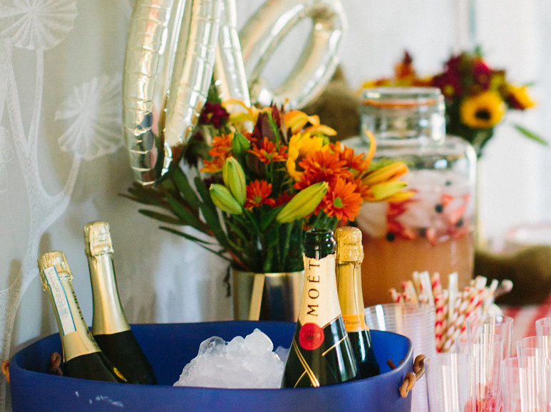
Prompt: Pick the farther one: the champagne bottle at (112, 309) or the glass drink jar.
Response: The glass drink jar.

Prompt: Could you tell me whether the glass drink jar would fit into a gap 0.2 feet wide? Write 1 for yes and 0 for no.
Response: 0

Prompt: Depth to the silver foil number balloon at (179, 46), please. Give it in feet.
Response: 7 feet.

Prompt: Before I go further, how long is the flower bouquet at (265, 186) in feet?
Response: 1 foot.

